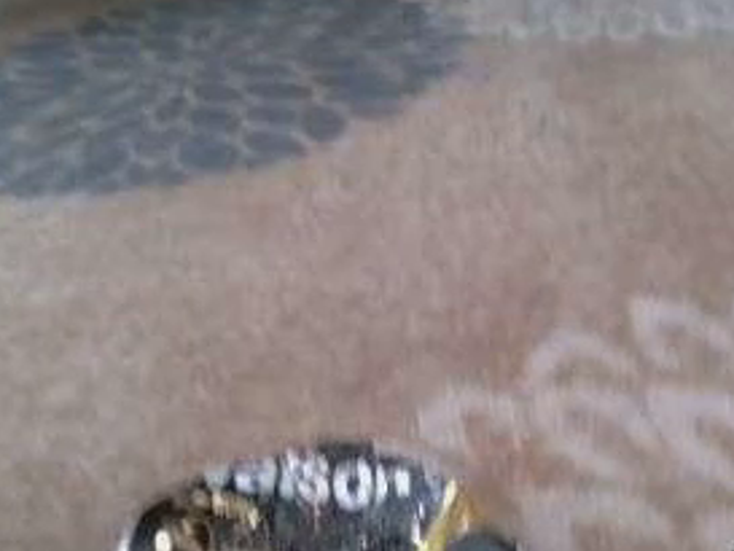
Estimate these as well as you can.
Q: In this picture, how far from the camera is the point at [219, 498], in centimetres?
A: 27.0
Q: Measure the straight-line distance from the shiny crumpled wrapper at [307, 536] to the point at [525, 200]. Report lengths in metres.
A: 0.274
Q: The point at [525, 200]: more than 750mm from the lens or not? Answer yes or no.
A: no
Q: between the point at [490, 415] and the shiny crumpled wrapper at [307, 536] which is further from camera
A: point at [490, 415]
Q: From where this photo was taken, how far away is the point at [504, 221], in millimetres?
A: 481
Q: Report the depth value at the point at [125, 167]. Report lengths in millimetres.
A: 596
